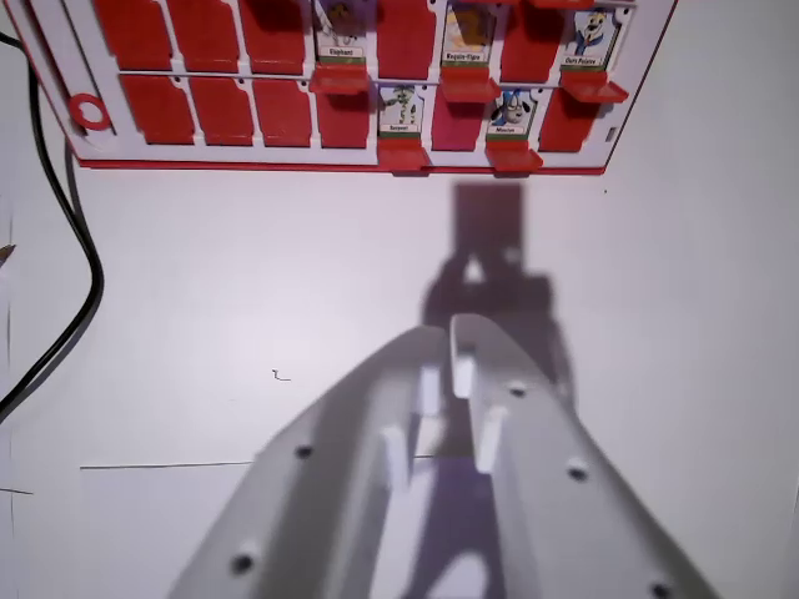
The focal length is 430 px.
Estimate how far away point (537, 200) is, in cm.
27.2
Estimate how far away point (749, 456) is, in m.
0.277
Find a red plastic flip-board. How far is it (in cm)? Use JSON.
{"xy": [225, 106], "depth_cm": 22.7}
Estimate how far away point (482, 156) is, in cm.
25.5
